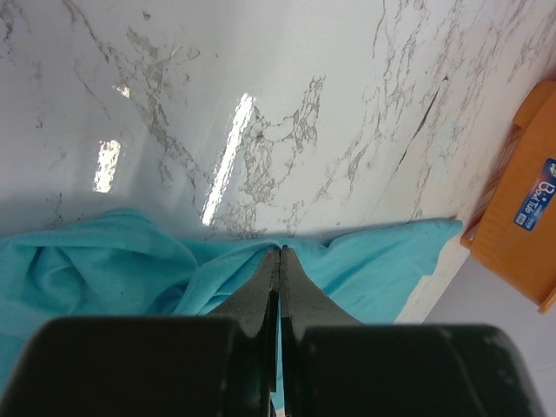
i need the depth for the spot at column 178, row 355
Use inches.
1.2 in.
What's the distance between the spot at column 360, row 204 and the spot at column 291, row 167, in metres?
0.117 m.
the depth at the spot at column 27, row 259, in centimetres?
14.3 cm.
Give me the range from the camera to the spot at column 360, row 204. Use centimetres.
33.3 cm.
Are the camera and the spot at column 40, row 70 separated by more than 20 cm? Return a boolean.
False
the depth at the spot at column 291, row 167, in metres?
0.243 m.
